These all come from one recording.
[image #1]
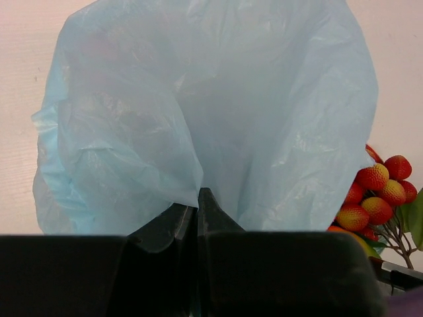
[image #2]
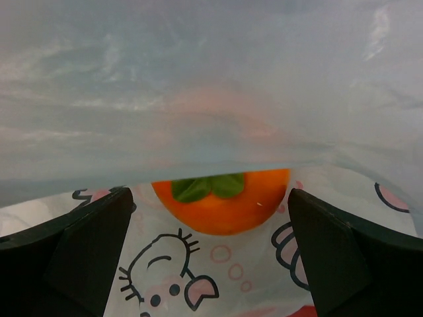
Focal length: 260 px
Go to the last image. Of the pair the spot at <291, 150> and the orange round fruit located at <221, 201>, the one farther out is the spot at <291, 150>.
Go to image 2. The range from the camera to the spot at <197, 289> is 16.7 centimeters.
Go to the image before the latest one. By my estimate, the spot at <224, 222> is 9.1 centimeters from the camera.
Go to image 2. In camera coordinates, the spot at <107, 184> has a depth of 19.6 centimeters.
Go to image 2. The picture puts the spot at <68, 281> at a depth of 8.6 centimeters.
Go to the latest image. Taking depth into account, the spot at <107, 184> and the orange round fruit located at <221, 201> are 10.5 centimeters apart.
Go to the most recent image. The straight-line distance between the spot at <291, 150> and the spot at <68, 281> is 14.3 centimeters.
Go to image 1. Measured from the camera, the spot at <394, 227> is 37.1 centimeters away.
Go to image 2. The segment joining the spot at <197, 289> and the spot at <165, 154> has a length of 9.2 centimeters.
